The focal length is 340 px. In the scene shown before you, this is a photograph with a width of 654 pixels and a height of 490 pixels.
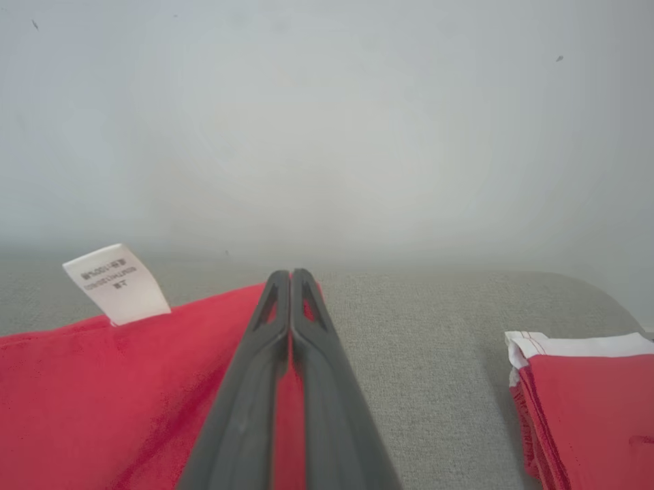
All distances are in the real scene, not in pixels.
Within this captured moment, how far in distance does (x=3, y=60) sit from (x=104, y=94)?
12.0cm

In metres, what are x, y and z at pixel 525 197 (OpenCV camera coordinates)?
(0.265, -0.063, 0.466)

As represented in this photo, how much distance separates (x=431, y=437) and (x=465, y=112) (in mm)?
345

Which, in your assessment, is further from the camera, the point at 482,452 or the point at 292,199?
the point at 292,199

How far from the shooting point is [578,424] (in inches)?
8.23

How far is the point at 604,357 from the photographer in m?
0.245

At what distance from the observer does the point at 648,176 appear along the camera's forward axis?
0.442 metres

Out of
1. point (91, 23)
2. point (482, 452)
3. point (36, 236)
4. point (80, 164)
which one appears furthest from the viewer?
point (36, 236)

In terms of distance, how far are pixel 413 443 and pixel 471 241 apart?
34.8cm

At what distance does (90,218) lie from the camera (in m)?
0.488

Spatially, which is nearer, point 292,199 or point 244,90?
point 244,90

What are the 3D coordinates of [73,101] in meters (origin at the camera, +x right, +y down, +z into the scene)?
(-0.308, -0.176, 0.386)

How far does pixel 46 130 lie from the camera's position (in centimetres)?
40.6

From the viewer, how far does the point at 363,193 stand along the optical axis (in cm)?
46.4

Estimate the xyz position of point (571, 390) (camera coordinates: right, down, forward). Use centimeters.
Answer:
(16.4, 9.8, 22.2)

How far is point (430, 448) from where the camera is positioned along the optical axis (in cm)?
23.4

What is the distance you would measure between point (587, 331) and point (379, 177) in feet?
0.935

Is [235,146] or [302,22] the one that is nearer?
[302,22]

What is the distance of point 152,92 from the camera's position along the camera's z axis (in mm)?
383

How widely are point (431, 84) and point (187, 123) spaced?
28.7 cm

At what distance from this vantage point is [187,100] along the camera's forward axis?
38.9cm

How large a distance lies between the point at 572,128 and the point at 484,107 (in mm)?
111

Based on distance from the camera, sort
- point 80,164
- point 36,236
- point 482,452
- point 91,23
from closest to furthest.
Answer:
point 482,452
point 91,23
point 80,164
point 36,236
